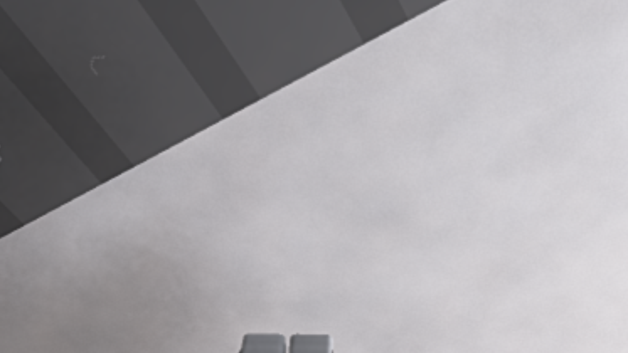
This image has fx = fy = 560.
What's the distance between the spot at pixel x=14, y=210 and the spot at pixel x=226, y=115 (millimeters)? I get 99 millimeters.
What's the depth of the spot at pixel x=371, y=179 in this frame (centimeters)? Estimated at 21.0 centimeters.
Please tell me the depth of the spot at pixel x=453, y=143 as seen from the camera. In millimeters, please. Estimated at 200 millimeters.
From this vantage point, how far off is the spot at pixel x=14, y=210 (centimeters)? The depth is 22.7 centimeters.
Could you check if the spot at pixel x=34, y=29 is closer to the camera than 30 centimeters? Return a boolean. true
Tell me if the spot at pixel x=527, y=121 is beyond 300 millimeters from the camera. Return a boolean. false
